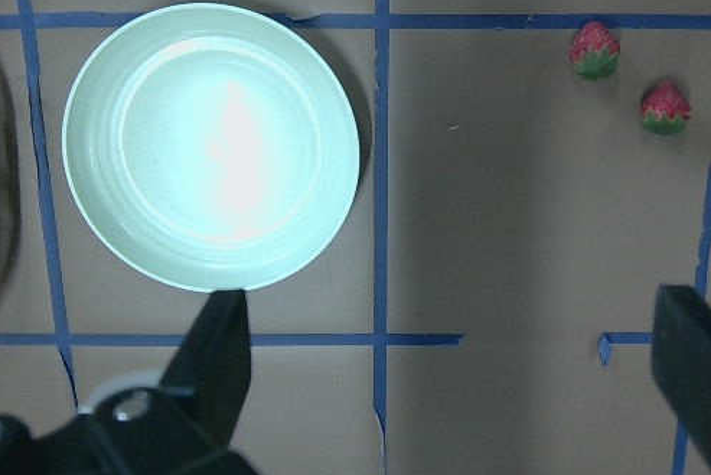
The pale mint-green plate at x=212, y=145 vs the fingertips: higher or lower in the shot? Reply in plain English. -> The pale mint-green plate at x=212, y=145 is higher in the shot.
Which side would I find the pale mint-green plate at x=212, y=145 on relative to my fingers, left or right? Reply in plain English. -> Hmm, left.
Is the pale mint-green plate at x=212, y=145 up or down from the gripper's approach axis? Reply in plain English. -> Go down.
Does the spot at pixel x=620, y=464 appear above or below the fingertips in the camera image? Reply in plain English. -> In the camera image, the spot at pixel x=620, y=464 is below the fingertips.
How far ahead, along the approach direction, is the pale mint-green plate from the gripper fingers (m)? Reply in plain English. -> 0.300 m or so.
